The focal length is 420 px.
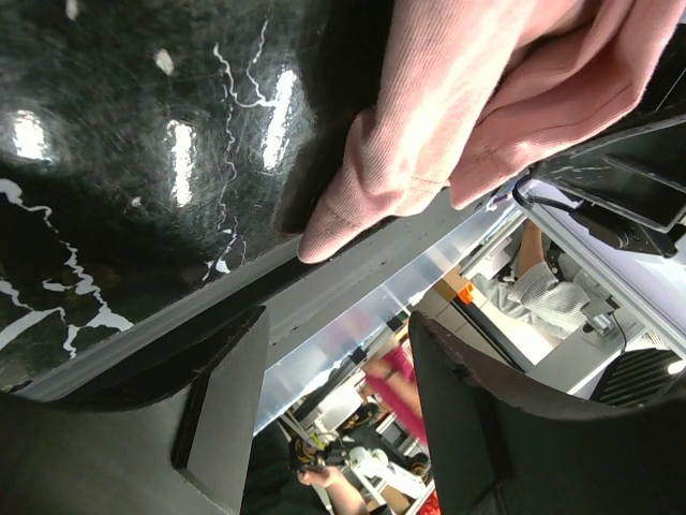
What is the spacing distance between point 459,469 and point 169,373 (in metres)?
0.064

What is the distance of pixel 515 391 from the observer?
7.7 centimetres

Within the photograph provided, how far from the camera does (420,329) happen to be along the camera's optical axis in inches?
5.14

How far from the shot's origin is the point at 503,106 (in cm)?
16.4

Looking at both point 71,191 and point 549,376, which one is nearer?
point 71,191

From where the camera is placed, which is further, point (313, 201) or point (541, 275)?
point (541, 275)

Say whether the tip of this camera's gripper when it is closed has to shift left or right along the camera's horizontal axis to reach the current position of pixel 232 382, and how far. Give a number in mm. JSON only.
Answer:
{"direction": "left", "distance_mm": 25}

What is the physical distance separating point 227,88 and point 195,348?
5.9 centimetres

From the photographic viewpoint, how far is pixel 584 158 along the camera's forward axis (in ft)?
0.724

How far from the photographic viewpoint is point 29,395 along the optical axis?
114mm

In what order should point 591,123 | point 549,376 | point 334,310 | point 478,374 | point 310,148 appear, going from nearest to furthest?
point 478,374 → point 310,148 → point 591,123 → point 334,310 → point 549,376

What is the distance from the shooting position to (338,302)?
29.3 cm

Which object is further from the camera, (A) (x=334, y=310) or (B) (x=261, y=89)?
(A) (x=334, y=310)

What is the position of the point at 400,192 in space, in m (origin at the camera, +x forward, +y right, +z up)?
(0.139, 0.019, 0.023)

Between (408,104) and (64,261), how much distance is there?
0.261 feet

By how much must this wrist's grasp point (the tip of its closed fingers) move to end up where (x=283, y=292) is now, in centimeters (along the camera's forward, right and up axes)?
(4.6, -2.7, 0.5)

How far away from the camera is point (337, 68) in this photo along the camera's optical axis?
0.317 ft

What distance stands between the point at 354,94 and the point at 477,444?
0.289 feet

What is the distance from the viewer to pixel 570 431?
1.81 inches

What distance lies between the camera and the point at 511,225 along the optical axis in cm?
133.1

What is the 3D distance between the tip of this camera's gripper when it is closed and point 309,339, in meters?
0.180

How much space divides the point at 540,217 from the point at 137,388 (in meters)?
0.856

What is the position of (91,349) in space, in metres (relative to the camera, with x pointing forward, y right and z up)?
(0.118, -0.072, -0.025)

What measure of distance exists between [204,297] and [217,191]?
6.7 centimetres

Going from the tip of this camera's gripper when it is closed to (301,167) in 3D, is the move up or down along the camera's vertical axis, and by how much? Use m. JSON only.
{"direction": "up", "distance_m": 0.046}

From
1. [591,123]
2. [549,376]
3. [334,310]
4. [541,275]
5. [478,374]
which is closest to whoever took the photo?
[478,374]

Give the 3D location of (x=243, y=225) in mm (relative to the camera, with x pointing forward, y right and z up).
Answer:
(123, -30, 10)
